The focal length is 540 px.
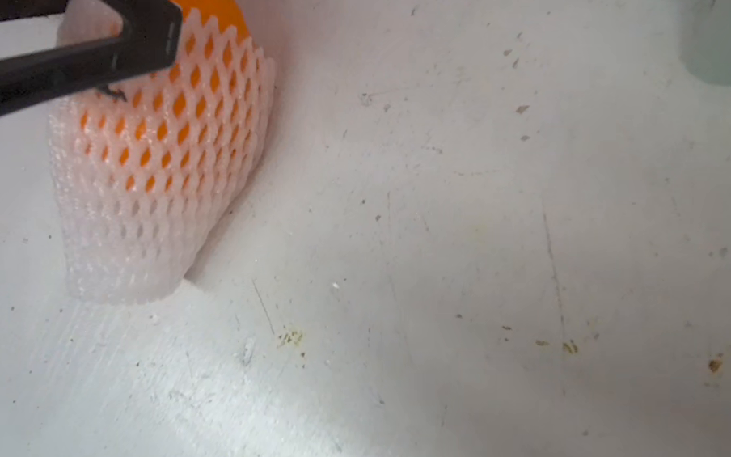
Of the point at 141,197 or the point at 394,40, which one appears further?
the point at 394,40

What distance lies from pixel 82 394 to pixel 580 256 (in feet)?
0.65

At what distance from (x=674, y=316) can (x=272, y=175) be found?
0.14 m

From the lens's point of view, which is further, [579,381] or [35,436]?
[35,436]

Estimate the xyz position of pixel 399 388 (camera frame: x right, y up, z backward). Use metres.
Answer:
(0.010, -0.051, -0.190)

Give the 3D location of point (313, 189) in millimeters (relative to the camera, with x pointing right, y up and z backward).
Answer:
(-21, 14, -207)

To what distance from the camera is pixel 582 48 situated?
193 millimetres

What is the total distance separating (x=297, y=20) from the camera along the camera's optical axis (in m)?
0.22

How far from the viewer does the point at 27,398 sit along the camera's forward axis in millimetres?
222

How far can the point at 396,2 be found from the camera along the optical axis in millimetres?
210

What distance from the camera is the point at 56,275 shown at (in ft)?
0.75

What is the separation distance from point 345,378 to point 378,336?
1.8cm

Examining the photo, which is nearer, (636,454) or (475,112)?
(636,454)

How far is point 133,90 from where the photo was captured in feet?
0.55

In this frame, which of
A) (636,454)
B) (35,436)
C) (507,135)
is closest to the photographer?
(636,454)

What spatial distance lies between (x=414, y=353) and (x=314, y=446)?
0.05 meters

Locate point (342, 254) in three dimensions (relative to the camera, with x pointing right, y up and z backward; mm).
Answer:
(-10, -9, -201)

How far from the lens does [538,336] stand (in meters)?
0.18

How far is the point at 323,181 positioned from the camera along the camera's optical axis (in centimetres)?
20.6

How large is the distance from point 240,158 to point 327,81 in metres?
0.05

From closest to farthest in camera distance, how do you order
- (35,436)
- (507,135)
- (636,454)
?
(636,454)
(507,135)
(35,436)

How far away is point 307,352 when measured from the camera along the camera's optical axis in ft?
0.65

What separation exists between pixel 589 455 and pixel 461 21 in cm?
14.2
